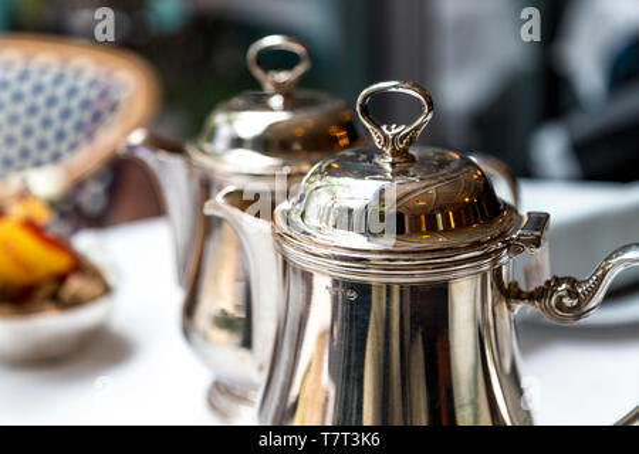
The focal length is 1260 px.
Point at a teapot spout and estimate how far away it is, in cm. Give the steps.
Position in the image: (173, 193)
Endpoints: (145, 129), (189, 278)
Apparent size = √((189 − 145)² + (278 − 129)²) = 155 px
Real size ≈ 8.2 cm
Depth = focal length × real size ÷ apparent size = 1260 × 8.2 ÷ 155 = 66.7 cm
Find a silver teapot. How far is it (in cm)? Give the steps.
Position in the image: (403, 287)
Endpoints: (208, 210), (595, 308)
Apparent size = √((595 − 208)² + (308 − 210)²) = 399 px
Real size ≈ 15.6 cm
Depth = focal length × real size ÷ apparent size = 1260 × 15.6 ÷ 399 = 49.3 cm
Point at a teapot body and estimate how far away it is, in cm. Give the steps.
Position in the image: (395, 352)
Endpoints: (273, 355), (514, 352)
Apparent size = √((514 − 273)² + (355 − 352)²) = 241 px
Real size ≈ 9.4 cm
Depth = focal length × real size ÷ apparent size = 1260 × 9.4 ÷ 241 = 49.1 cm
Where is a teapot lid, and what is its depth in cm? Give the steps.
Position in the image: (396, 196)
Endpoints: (277, 210), (513, 207)
Apparent size = √((513 − 277)² + (210 − 207)²) = 236 px
Real size ≈ 9.2 cm
Depth = focal length × real size ÷ apparent size = 1260 × 9.2 ÷ 236 = 49.1 cm
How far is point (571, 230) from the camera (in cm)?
72.6
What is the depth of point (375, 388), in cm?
48.7
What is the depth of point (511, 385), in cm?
51.8
